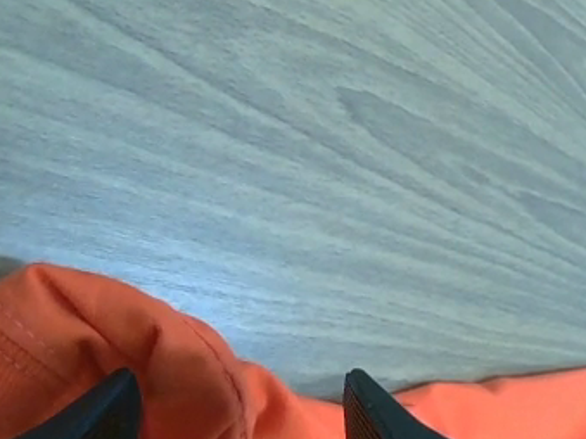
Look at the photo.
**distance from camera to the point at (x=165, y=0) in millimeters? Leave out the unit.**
181

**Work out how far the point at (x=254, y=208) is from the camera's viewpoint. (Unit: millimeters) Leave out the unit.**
201

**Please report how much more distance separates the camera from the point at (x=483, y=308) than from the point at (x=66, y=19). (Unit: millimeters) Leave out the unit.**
119

